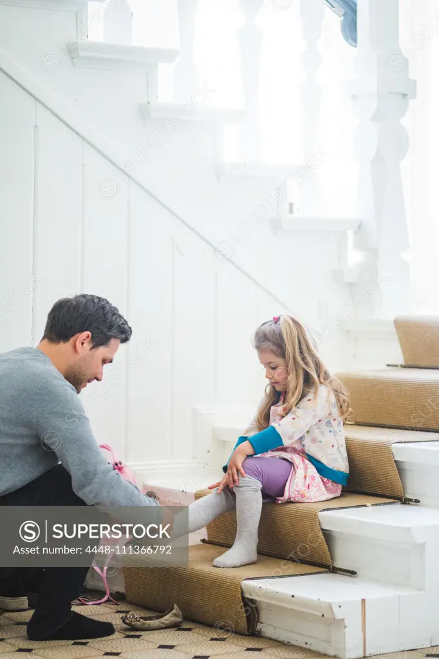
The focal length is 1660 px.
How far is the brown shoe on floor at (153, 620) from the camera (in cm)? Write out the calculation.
Opposite edges: (123, 625), (182, 614)
True span ≈ 14.6 cm
Span in the image = √((182 - 123)² + (625 - 614)²) = 60 px
Depth = focal length × true span / span in the image = 1660 × 14.6 / 60 = 403.9 cm
